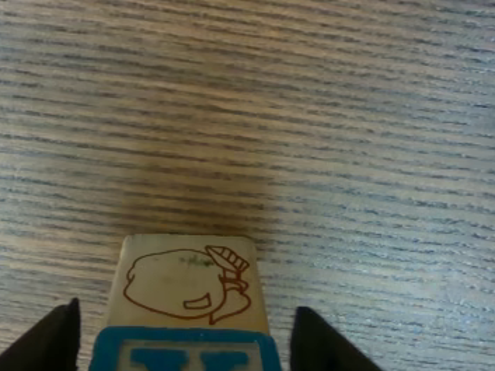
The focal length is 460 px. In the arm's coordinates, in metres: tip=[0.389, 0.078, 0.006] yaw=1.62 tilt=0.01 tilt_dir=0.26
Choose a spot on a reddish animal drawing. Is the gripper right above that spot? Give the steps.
Reddish animal drawing: pixel (187, 286)
Going straight down, the gripper lands at: (184, 275)
Error right in the picture ≈ 0.001 m
Error up in the picture ≈ 0.014 m (measured in the arm's xy plane; from this camera angle, the point appears below the landing spot)
Picture right, in the arm's axes = (cos(yaw), sin(yaw)) = (cos(1.62), sin(1.62)) = (-0.049, 0.999)
Picture up, in the arm's axes = (-sin(yaw), cos(yaw)) = (-0.999, -0.049)
Move = error right * picture right + error up * picture up = 0.001 * (-0.049, 0.999) + 0.014 * (-0.999, -0.049) = (-0.014, 0.000) m
New position = tip + move = (0.389, 0.078) + (-0.014, 0.000) = (0.375, 0.078) m
Length of the move = sqrt((-0.014)^2 + 0.000^2) = 0.014 m
Lined up (within 0.02 m)? 0.014 < 0.02, so yes
